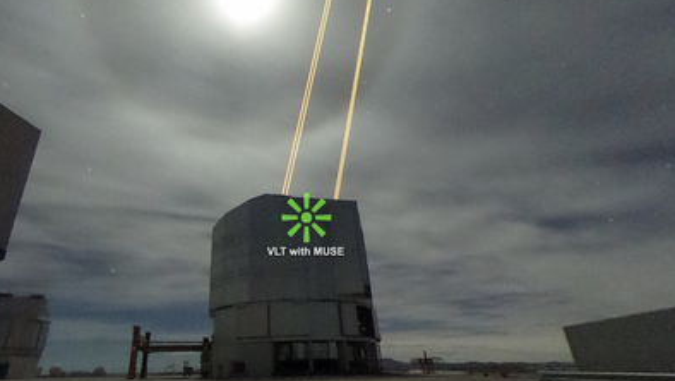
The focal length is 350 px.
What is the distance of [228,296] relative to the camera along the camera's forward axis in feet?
141

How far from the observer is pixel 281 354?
1559 inches

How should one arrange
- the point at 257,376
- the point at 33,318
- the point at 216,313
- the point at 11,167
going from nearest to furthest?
the point at 11,167 → the point at 257,376 → the point at 216,313 → the point at 33,318

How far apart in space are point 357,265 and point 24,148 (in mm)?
33789

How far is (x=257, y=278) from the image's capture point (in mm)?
41213

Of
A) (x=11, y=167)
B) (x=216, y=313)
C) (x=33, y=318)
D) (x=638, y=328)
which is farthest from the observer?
(x=33, y=318)

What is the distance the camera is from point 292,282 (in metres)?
40.9

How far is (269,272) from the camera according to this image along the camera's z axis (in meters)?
41.5

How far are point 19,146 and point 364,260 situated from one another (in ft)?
116

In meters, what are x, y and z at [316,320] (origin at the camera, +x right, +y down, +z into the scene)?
(-2.49, 13.97, 39.55)

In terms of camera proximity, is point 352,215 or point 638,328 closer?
point 638,328

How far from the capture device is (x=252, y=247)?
42.8 meters

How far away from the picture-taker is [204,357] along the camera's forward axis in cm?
4511

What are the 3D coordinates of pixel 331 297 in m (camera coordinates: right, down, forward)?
(-0.83, 11.96, 40.86)

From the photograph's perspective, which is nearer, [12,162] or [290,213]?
[12,162]

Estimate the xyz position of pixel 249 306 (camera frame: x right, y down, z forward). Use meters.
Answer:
(-10.14, 12.95, 40.78)

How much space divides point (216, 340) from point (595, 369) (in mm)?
40535

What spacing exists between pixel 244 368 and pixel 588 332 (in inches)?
1359

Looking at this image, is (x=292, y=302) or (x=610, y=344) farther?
(x=292, y=302)

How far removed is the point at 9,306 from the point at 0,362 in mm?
8166

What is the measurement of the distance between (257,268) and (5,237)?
2256 centimetres

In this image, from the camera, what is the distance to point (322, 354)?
40977 mm

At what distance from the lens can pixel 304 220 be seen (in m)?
45.0
